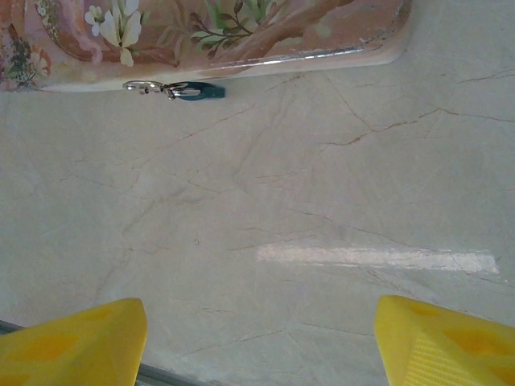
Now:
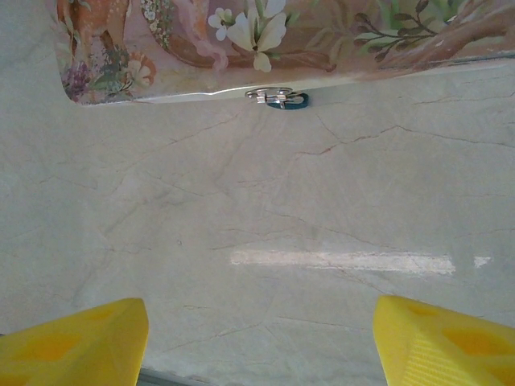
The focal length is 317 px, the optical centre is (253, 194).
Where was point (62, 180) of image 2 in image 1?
[80, 178]
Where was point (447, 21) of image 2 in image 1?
moved
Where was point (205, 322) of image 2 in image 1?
[225, 326]
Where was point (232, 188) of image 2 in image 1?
[251, 184]
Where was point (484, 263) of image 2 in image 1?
out of view
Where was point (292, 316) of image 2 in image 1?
[318, 323]
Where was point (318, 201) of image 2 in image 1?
[346, 197]
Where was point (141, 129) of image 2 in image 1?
[155, 123]
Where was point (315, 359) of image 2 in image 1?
[344, 370]
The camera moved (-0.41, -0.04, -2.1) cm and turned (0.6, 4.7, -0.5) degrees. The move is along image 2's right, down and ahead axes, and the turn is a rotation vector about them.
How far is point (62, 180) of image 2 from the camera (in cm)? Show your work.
Match in image 1: (80, 178)
Lens distortion: small
Without the rotation = (80, 178) rotated by (-0.6, -4.7, 0.5) degrees = (45, 179)
Parallax in x = 45 - 62 = -17 px
Pixels from centre = 45 - 253 = -208 px
Depth = (focal length * move right - pixels from centre * move ahead) / parallax = (317 * (-0.41) - (-208) * (-2.1)) / (-17) = (-129.97 - 436.8) / (-17) = -566.77 / (-17) = 33.3 cm
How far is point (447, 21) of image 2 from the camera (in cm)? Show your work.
Match in image 1: it moved, so can't triangulate
Depth by eye: about 10.9 cm
